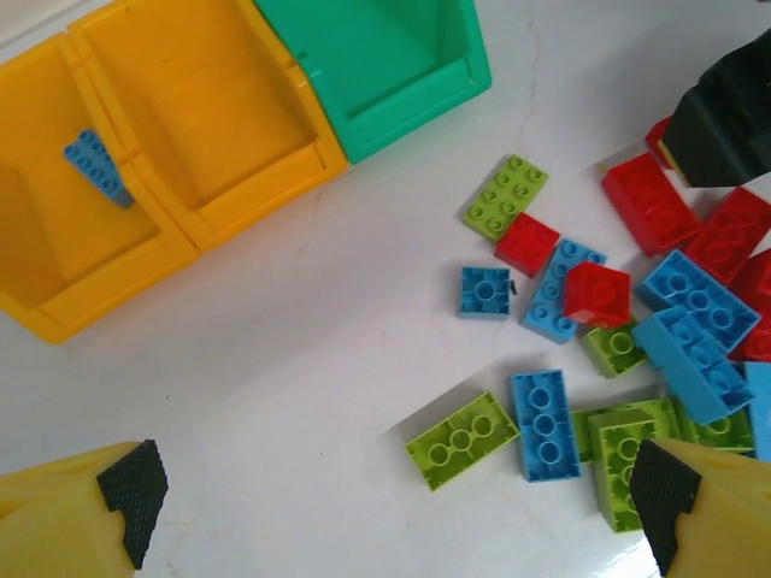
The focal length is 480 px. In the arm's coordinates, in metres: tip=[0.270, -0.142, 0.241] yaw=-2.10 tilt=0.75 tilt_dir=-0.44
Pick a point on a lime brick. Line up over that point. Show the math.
Lime brick: at (464, 440)
Spot straight below the gripper: (422, 444)
Offset right in the picture ≈ 0.025 m
Offset up in the picture ≈ 0.002 m
Picture right, in the arm's axes = (cos(yaw), sin(yaw)) = (cos(-2.10), sin(-2.10)) = (-0.505, -0.863)
Picture up, in the arm's axes = (-sin(yaw), cos(yaw)) = (0.863, -0.505)
Move = offset right · picture right + offset up · picture up = 0.025 · (-0.505, -0.863) + 0.002 · (0.863, -0.505) = (-0.011, -0.023) m
New position = tip + move = (0.270, -0.142) + (-0.011, -0.023) = (0.259, -0.165) m
Distance to move = √((-0.011)² + (-0.023)²) = 0.025 m
Lined up before the move (within 0.02 m)? 0.025 ≥ 0.02, so no
